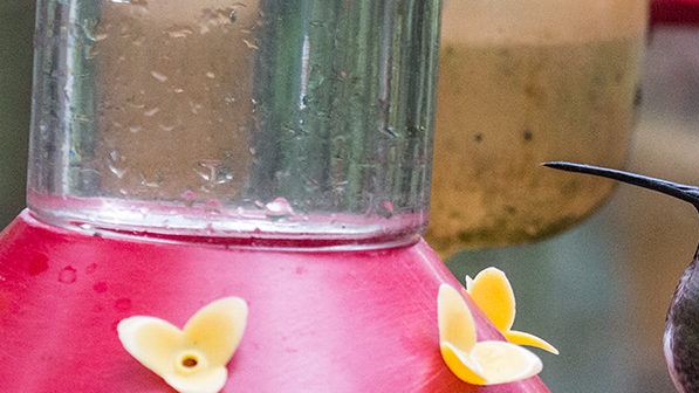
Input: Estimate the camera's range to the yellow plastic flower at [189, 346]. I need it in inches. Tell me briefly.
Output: Around 14.7 in.
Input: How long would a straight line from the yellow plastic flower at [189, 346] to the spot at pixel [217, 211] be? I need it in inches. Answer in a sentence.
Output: That's roughly 2.1 in.
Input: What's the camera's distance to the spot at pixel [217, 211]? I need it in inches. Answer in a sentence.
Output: I'd estimate 16.5 in.
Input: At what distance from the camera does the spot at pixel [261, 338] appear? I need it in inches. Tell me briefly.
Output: Somewhere near 15.2 in.
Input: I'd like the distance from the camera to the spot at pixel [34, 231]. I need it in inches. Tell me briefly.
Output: Around 16.4 in.
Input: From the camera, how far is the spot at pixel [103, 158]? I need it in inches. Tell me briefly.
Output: 16.9 in or so.
